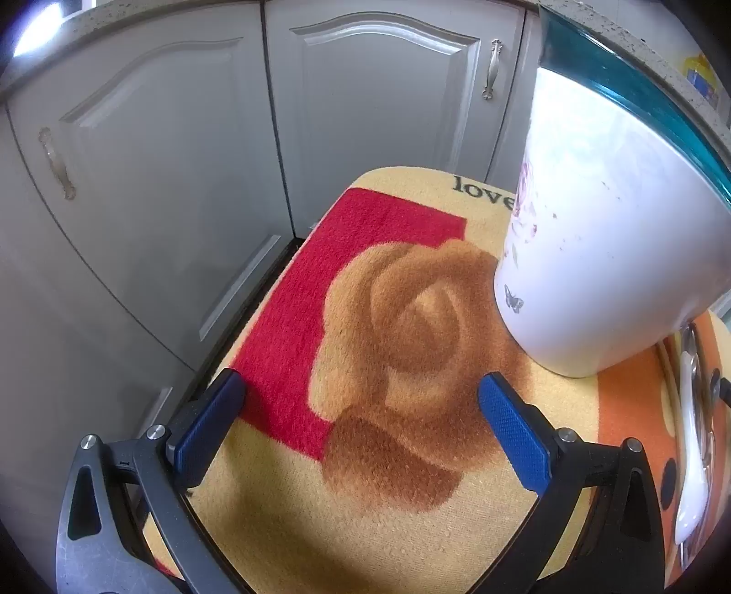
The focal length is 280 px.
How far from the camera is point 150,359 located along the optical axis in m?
0.405

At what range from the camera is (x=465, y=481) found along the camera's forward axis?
0.284ft

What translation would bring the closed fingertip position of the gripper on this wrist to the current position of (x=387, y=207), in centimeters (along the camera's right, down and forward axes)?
(1.7, -9.5, 4.8)

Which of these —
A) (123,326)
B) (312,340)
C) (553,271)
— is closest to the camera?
(553,271)

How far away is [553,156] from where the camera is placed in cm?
6.4

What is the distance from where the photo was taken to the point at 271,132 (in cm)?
51.8

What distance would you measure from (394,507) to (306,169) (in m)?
0.645

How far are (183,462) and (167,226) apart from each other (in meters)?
0.440

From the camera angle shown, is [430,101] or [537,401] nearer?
[537,401]

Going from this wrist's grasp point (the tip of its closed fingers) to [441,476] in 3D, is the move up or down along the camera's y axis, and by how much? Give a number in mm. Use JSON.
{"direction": "down", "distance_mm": 32}

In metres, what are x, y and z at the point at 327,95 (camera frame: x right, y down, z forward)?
(-0.063, -0.380, 0.424)

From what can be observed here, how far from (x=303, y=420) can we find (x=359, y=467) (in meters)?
0.029

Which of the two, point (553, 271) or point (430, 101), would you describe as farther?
point (430, 101)

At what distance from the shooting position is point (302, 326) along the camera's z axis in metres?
0.127

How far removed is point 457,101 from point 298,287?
424 millimetres

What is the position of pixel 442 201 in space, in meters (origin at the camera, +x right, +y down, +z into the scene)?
(0.056, -0.068, 0.184)

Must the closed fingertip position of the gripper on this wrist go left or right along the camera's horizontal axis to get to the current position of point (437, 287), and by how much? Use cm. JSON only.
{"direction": "right", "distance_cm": 3.9}

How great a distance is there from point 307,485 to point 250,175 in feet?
1.928

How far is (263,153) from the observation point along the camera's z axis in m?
0.530

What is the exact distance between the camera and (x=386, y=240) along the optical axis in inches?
6.26

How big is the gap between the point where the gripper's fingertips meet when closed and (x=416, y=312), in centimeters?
3.9

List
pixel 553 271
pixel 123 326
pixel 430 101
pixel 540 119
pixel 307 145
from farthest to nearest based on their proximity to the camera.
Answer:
pixel 307 145
pixel 430 101
pixel 123 326
pixel 553 271
pixel 540 119

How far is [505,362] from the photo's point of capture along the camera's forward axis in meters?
0.116

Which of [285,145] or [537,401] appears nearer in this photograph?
[537,401]

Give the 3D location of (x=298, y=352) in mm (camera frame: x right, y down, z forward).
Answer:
(-27, 23, 119)

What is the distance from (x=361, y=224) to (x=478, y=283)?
0.252ft

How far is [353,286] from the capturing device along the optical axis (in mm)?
139
